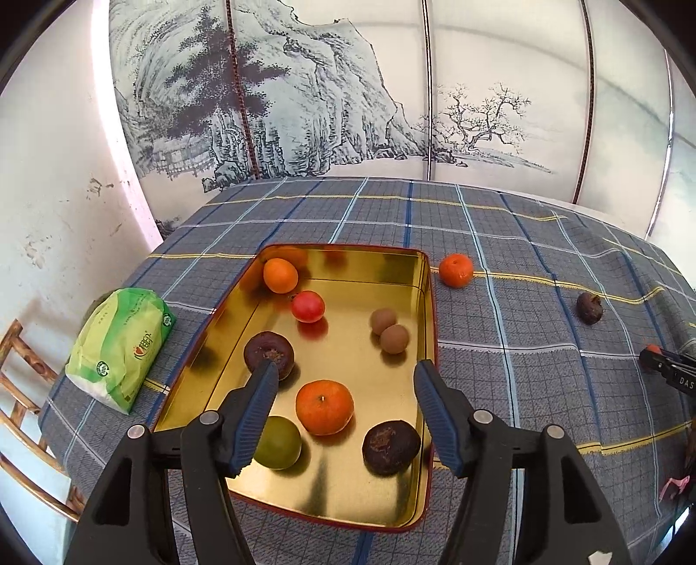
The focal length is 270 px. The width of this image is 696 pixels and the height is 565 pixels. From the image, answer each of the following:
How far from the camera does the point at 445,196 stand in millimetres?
481

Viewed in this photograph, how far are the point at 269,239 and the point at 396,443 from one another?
1.115 feet

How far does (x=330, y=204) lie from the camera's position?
18.84 inches

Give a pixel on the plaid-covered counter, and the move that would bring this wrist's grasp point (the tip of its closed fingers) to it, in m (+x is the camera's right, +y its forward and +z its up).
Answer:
(500, 226), offset (0.257, 0.254, 0.149)

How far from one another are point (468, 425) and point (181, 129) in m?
0.921

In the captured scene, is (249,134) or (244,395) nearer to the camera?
(244,395)

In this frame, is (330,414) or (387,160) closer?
(330,414)

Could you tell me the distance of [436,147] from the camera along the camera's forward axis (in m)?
0.612

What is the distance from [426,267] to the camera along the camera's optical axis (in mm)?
238

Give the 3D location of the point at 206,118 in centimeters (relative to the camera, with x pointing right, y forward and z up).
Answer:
(-40.1, 56.9, 50.7)

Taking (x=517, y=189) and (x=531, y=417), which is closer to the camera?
(x=531, y=417)

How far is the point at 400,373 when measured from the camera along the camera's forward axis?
21.1cm

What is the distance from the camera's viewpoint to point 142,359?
204 millimetres

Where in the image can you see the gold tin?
(428, 304)

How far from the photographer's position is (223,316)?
0.220 metres

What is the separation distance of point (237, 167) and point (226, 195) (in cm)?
15.4

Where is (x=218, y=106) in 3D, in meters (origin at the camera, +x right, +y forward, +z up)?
(-0.356, 0.546, 0.526)

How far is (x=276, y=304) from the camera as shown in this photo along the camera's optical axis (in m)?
0.282

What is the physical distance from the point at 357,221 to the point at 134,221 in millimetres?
949
